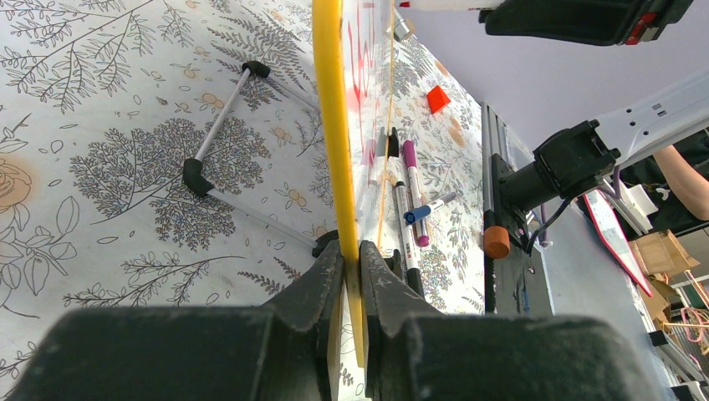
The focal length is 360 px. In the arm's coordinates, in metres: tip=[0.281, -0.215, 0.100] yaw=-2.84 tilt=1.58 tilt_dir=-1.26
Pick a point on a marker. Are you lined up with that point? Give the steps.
Marker: pixel (417, 213)
Going straight down, the gripper lands at: (253, 320)
Gap right in the picture: about 0.133 m
Gap up in the picture: about 0.135 m
Picture right, in the arm's axes = (cos(yaw), sin(yaw)) = (cos(-2.84), sin(-2.84)) = (-0.955, -0.297)
Picture up, in the arm's axes = (-sin(yaw), cos(yaw)) = (0.297, -0.955)
Move = gap right * picture right + gap up * picture up = 0.133 * (-0.955, -0.297) + 0.135 * (0.297, -0.955) = (-0.087, -0.168) m
Goal = tip + move = (0.281, -0.215) + (-0.087, -0.168) = (0.194, -0.383) m
Length of the move = sqrt((-0.087)^2 + (-0.168)^2) = 0.189 m
Lined up (within 0.02 m)? 0.189 >= 0.02, so no
